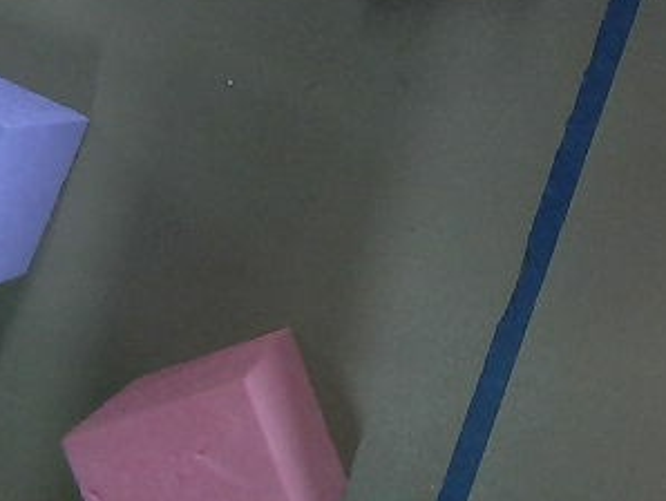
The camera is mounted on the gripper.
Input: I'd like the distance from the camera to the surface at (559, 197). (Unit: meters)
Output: The depth is 0.344 metres.
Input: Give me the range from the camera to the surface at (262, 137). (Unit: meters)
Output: It's about 0.359 metres away.
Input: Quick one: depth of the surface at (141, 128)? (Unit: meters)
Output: 0.366 metres.
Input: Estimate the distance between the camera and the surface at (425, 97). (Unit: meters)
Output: Somewhere near 0.347 metres.
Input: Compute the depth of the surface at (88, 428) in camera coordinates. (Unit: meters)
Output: About 0.325 metres from the camera.
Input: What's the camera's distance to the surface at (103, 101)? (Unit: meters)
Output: It's about 0.367 metres away.
